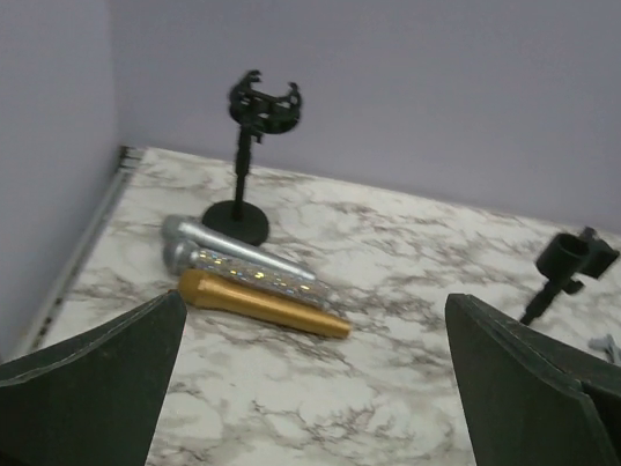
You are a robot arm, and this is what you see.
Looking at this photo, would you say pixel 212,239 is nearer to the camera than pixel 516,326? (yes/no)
no
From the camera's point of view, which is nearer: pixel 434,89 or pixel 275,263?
pixel 275,263
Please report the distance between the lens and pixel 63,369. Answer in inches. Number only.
3.4
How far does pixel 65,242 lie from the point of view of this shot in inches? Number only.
26.4
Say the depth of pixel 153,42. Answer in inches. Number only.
29.6
